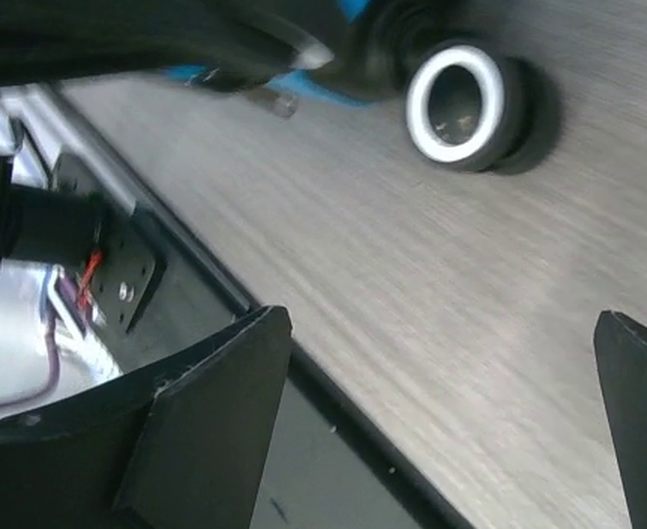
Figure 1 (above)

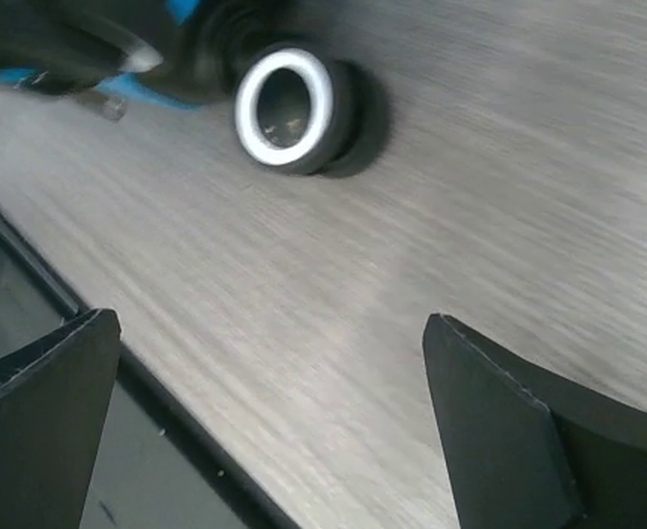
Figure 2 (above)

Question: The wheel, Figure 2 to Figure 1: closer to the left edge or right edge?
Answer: right edge

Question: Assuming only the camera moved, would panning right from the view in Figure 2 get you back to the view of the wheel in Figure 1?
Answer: no

